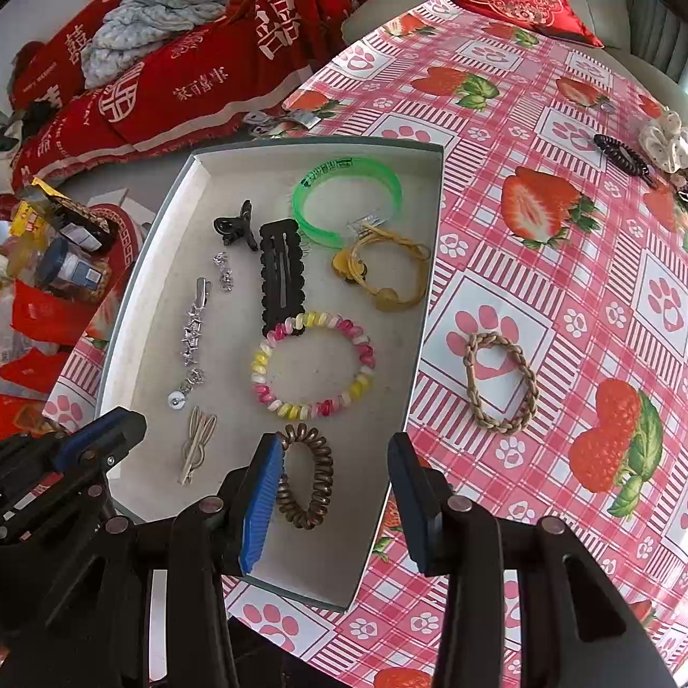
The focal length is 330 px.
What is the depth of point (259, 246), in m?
0.219
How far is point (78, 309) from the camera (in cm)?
44.8
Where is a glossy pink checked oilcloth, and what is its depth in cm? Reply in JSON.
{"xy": [580, 297], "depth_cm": 16.9}
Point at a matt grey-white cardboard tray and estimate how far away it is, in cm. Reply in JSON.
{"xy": [152, 297], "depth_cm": 23.0}
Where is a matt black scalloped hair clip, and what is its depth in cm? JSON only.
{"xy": [282, 275], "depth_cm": 20.4}
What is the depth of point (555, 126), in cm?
19.3
